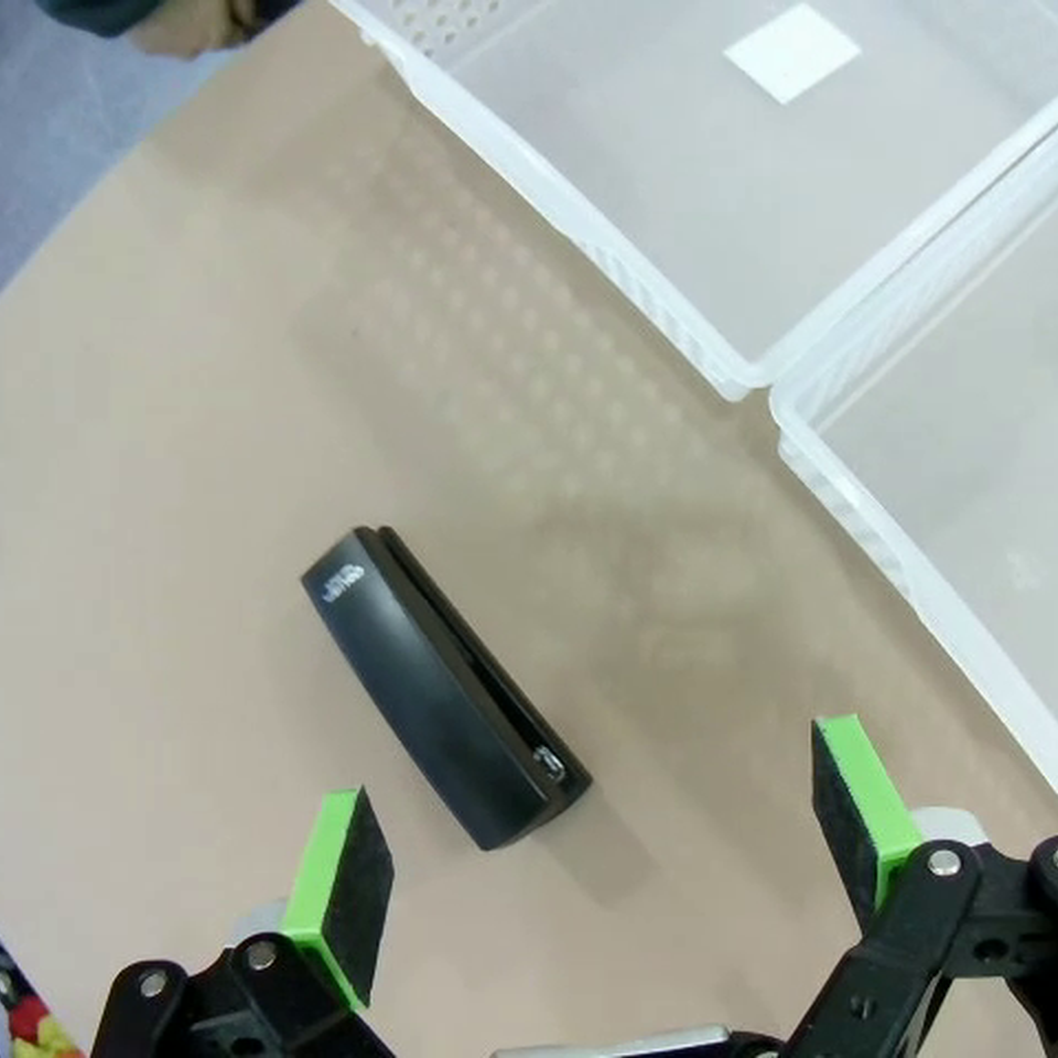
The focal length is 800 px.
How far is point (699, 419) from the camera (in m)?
0.281
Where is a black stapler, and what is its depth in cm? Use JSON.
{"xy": [446, 717], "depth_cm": 23.7}
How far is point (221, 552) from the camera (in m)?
0.299
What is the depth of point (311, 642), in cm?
29.3
